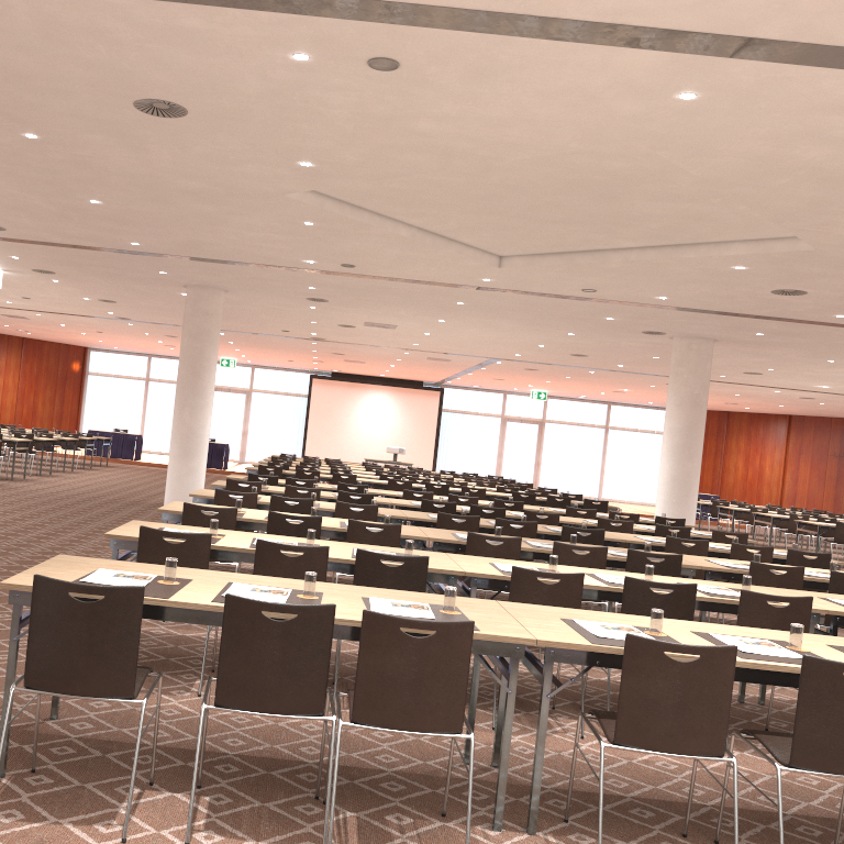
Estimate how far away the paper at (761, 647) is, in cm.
445.7
